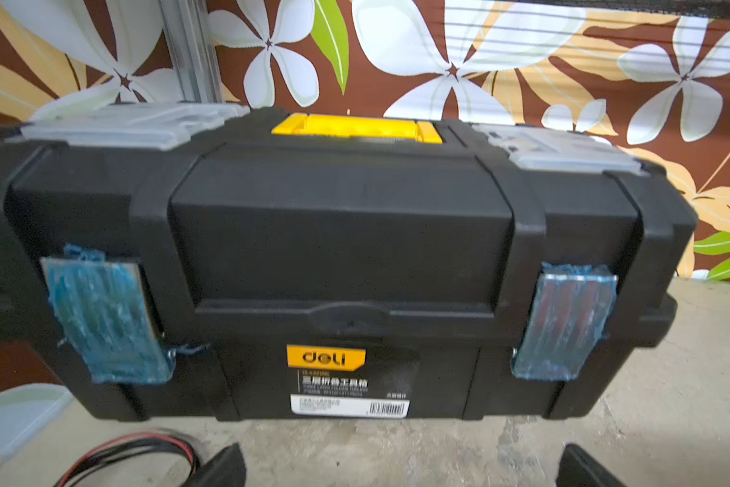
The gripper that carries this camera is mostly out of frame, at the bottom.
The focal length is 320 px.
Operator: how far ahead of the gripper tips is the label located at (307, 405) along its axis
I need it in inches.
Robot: 4.2
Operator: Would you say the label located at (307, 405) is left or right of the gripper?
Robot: left
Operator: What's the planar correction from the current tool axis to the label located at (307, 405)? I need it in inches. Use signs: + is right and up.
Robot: (-2.8, -3.6)
